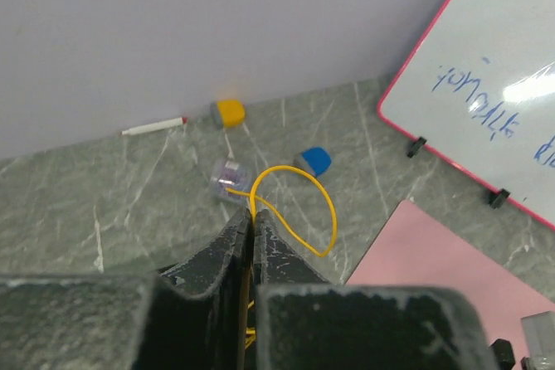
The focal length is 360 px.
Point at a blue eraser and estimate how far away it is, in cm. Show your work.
Pixel: (313, 160)
Edges: (301, 153), (328, 168)
Apparent size = √((328 - 301)² + (168 - 153)²) = 31 px
True size ≈ 4.9 cm
Distance from the camera = focal length × true size / apparent size = 360 × 4.9 / 31 = 56.9 cm
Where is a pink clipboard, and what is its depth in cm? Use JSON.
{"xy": [418, 255], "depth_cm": 54.4}
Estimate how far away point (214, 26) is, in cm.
48.6
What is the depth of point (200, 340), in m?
0.05
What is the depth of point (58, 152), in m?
0.57
